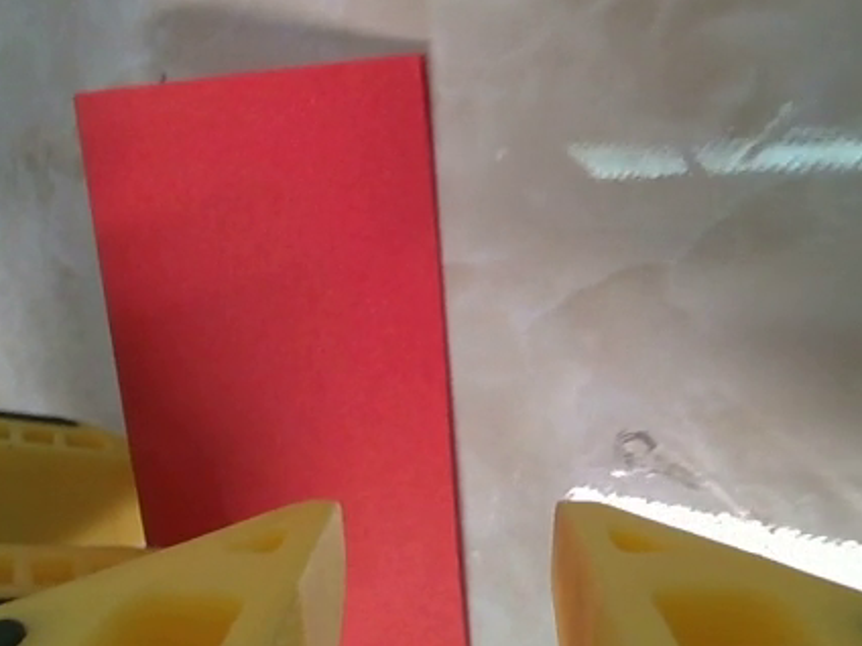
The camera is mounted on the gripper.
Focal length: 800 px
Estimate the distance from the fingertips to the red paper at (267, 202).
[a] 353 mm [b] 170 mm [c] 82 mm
c
